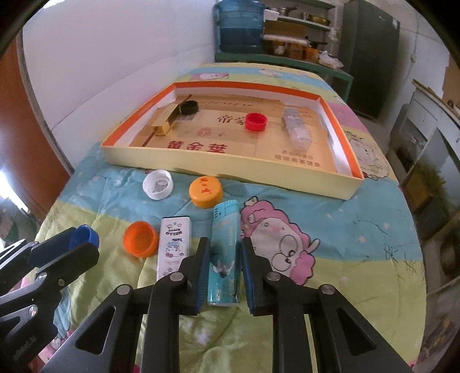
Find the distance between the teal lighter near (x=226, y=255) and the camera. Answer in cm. 11.8
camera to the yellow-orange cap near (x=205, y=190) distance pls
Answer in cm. 15.4
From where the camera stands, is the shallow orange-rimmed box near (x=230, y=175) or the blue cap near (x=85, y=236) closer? blue cap
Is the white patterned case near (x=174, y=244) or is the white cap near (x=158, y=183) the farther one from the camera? white cap
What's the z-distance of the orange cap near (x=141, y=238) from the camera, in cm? 13.6
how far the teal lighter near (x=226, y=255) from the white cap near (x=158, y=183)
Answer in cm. 10.3
